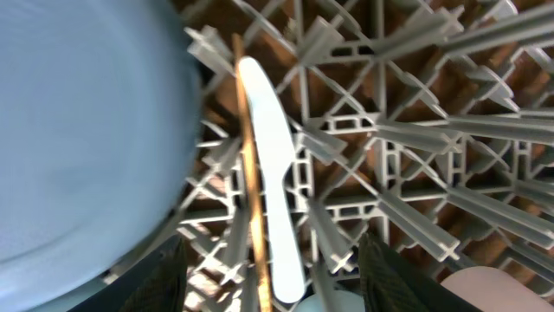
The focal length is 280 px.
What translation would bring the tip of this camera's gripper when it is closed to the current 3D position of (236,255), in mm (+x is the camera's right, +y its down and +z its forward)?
(-19, 17, 49)

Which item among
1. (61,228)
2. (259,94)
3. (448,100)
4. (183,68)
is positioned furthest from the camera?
(448,100)

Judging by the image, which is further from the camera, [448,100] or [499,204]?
[448,100]

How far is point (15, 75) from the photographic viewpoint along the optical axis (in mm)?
96

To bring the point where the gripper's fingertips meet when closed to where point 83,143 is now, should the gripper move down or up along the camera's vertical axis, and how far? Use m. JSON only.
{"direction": "up", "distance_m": 0.039}

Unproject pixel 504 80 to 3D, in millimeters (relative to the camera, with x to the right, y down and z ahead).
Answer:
(168, -54, 203)

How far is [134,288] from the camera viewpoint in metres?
0.07

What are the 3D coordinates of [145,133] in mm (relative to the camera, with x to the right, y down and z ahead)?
(-56, -9, 123)

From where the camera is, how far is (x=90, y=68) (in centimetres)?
10.7

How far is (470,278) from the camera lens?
0.19 metres

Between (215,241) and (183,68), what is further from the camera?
(215,241)

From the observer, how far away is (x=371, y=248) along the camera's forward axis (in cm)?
8.4

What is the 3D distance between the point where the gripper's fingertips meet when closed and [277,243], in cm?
11.2

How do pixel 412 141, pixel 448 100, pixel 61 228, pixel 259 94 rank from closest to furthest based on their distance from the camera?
pixel 61 228, pixel 412 141, pixel 259 94, pixel 448 100

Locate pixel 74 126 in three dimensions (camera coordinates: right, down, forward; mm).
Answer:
(-78, -11, 108)

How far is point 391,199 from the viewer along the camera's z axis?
19.8 cm

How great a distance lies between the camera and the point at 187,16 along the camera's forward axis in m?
0.19

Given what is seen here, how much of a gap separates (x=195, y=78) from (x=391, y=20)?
0.467 ft

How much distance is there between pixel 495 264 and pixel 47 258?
0.985 ft

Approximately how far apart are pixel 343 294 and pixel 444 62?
0.605 feet

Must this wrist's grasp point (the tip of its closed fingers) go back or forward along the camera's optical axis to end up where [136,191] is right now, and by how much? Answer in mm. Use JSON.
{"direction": "forward", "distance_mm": 32}

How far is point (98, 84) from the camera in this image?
0.358 ft

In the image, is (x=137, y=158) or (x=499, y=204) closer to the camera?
(x=137, y=158)

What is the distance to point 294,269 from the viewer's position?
0.20 metres

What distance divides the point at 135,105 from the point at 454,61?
0.687 feet

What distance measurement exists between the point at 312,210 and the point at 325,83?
88 mm

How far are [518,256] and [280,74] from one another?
9.08 inches
